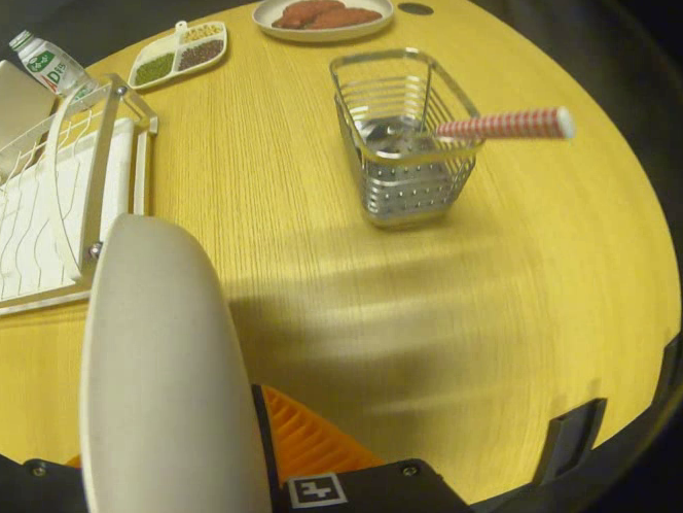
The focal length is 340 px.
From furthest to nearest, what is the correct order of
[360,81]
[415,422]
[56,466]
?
[360,81] > [415,422] > [56,466]

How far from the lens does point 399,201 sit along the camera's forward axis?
0.226 metres

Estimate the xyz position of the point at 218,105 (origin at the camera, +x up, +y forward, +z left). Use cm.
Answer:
(19.6, 32.4, 12.4)

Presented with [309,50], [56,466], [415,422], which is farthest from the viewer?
[309,50]

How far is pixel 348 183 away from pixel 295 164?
0.051 m

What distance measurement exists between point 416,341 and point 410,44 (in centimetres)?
37.6

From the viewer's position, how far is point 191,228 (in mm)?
268

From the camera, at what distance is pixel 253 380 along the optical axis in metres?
0.216

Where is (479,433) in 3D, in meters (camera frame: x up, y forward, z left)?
(-0.133, 0.189, -0.108)

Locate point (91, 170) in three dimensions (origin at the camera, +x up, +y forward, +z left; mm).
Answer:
(79, 197, 185)

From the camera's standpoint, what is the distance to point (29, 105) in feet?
1.033

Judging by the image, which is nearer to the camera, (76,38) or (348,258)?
(348,258)

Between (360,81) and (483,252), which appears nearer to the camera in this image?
(483,252)

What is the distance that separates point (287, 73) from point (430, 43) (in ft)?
0.632

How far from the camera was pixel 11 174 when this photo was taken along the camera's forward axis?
308mm

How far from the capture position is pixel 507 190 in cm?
25.2

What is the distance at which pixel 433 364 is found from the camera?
0.212 metres

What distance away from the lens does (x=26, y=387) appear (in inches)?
8.53

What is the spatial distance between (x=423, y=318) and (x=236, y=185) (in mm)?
198

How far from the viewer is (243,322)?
0.765ft

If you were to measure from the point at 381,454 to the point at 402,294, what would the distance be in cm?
12.6

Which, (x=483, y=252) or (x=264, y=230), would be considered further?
(x=264, y=230)

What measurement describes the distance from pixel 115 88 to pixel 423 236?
336 mm
